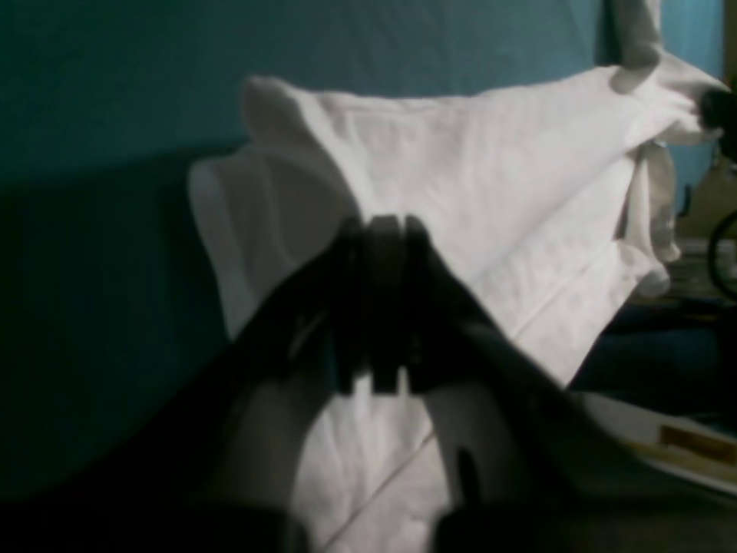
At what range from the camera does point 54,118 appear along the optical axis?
10.6cm

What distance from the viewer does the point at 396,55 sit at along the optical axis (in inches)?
7.32

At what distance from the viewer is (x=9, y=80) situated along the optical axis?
3.92 inches

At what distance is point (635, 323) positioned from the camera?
3.115ft

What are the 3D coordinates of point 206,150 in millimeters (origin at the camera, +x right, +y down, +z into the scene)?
(-50, -39, 132)

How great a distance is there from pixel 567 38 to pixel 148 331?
13.41 inches

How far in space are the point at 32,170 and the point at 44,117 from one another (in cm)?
1.4

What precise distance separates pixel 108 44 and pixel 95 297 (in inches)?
2.66

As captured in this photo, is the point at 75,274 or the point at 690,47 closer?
the point at 75,274

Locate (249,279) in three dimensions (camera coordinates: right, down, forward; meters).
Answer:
(-0.037, 0.001, 0.131)

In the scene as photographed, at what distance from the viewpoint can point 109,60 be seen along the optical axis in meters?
0.11

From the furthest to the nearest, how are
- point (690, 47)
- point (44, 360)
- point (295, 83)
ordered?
point (690, 47) → point (295, 83) → point (44, 360)

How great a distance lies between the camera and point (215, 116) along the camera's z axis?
0.438ft

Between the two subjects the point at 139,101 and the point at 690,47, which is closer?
the point at 139,101

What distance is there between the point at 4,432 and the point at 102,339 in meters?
0.03

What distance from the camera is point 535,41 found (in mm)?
274

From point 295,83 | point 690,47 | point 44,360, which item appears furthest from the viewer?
point 690,47

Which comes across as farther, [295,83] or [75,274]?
[295,83]

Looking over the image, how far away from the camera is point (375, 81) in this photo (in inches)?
7.02

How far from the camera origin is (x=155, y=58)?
12.0 centimetres

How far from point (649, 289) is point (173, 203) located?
49.0cm

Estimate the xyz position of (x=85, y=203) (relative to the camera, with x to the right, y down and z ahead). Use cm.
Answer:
(-7.5, -1.9, 11.2)

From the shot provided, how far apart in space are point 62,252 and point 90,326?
0.82 inches
